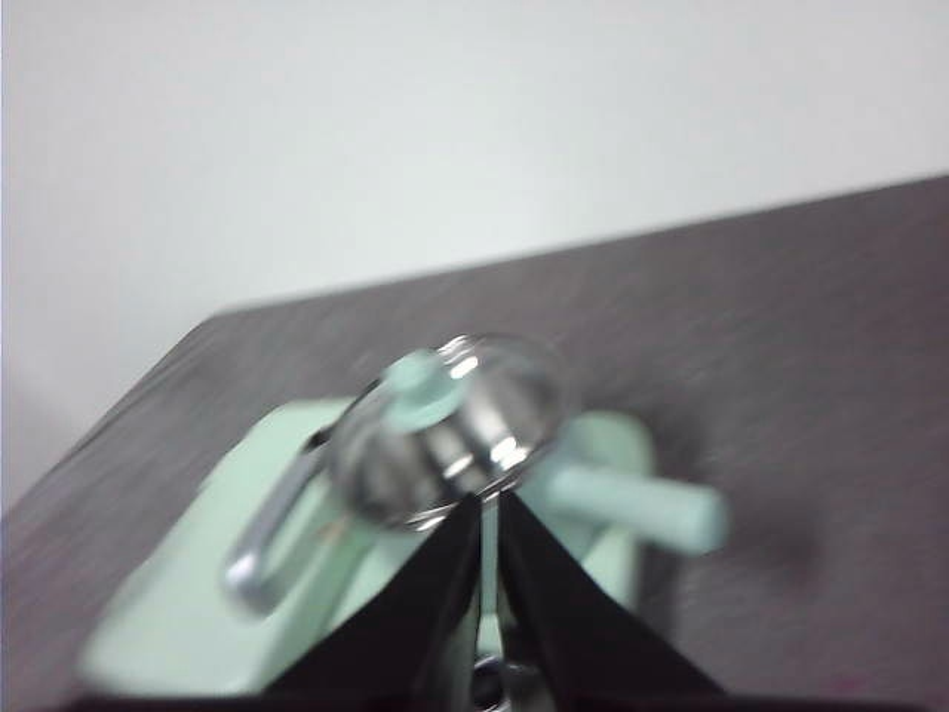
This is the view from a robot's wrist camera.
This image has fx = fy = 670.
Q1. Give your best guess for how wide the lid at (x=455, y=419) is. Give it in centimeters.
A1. Something like 9.0 centimeters.

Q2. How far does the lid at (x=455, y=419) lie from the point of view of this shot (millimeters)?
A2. 377 millimeters.

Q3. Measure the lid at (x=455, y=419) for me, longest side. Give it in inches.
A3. 6.0 inches end to end.

